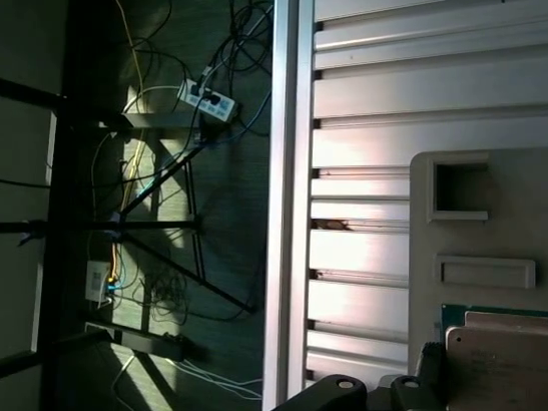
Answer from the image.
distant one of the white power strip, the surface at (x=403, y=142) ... the white power strip
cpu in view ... yes
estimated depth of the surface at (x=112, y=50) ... 56 inches
